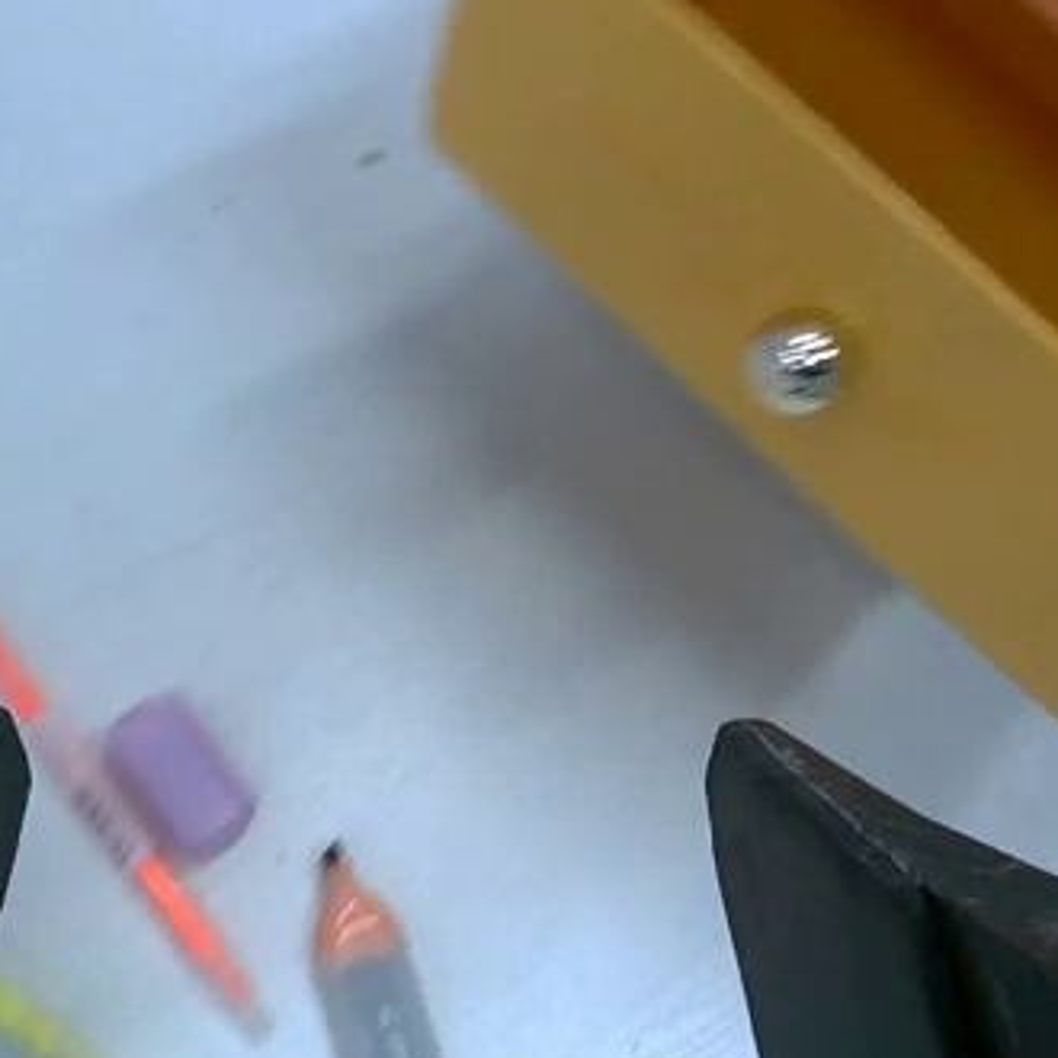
- How wide is the small knob @ (796, 357) from the gripper's point of view (metres)? Reply in plain English.
- The span of the small knob @ (796, 357) from edge to edge is 0.018 meters.
- At what distance from the camera does the small knob @ (796, 357) appear (metres)? Reply in plain English.
- The z-distance from the camera to the small knob @ (796, 357) is 0.258 meters.
